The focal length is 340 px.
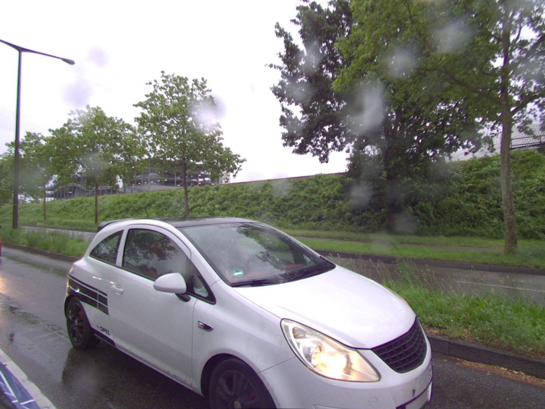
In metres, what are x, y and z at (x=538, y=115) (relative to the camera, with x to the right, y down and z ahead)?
(10.43, -3.41, 13.44)

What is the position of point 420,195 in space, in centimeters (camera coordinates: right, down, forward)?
(977, -56, 2257)

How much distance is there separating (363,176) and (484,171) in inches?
380

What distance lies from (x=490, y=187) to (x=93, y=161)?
34.2m

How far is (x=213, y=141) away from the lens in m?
21.5

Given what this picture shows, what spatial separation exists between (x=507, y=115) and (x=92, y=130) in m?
30.8

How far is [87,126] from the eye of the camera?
103 ft

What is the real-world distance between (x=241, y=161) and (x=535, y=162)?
69.2ft

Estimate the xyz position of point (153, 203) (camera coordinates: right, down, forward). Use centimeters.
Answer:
(-1922, -13, 5478)

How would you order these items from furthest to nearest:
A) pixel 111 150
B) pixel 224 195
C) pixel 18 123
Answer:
pixel 224 195 → pixel 111 150 → pixel 18 123

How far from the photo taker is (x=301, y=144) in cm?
2502

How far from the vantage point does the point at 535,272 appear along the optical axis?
9391 millimetres

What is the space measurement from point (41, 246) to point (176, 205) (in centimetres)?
3808

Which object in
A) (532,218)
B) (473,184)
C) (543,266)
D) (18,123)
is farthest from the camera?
(473,184)

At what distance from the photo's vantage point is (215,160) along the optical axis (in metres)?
22.3

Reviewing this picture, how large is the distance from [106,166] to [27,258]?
1859 cm

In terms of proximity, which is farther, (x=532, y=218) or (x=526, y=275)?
(x=532, y=218)

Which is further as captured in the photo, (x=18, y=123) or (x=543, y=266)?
(x=18, y=123)

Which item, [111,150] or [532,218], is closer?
[532,218]

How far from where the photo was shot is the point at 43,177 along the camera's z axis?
4223cm

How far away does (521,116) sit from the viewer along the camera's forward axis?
1354 centimetres

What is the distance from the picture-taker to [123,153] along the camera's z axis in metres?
33.8

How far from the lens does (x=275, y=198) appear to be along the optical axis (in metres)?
36.7
